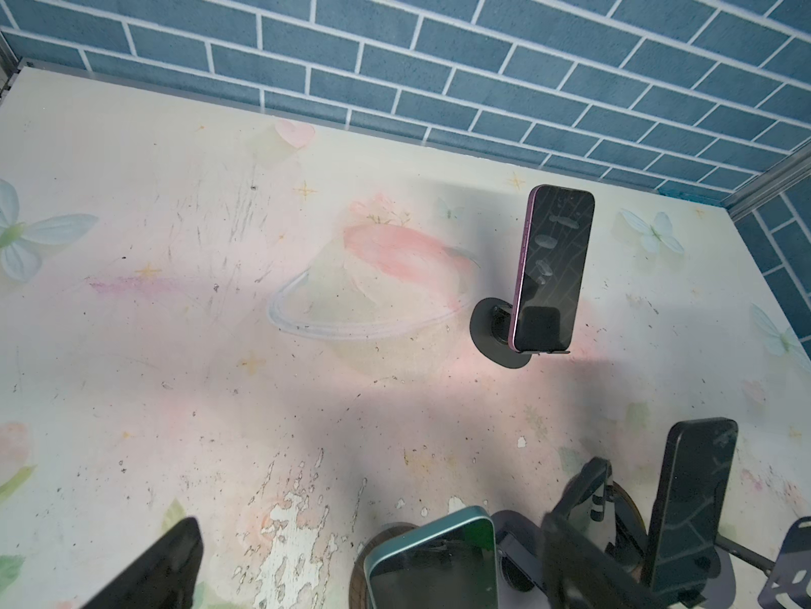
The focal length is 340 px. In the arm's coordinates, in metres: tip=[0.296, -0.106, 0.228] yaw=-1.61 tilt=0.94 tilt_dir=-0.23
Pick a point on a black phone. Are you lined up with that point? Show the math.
Black phone: pixel (682, 563)
Where the gripper would land, going straight down: (298, 519)
Error right in the picture ≈ 0.303 m
Error up in the picture ≈ -0.034 m
Picture right, in the arm's axes = (cos(yaw), sin(yaw)) = (cos(-1.61), sin(-1.61)) = (-0.039, -0.999)
Picture up, in the arm's axes = (-sin(yaw), cos(yaw)) = (0.999, -0.039)
Move = error right * picture right + error up * picture up = 0.303 * (-0.039, -0.999) + (-0.034) * (0.999, -0.039) = (-0.046, -0.301) m
New position = tip + move = (0.296, -0.106) + (-0.046, -0.301) = (0.250, -0.407) m
Distance to move = sqrt((-0.046)^2 + (-0.301)^2) = 0.304 m
Lined up (within 0.02 m)? 0.304 >= 0.02, so no
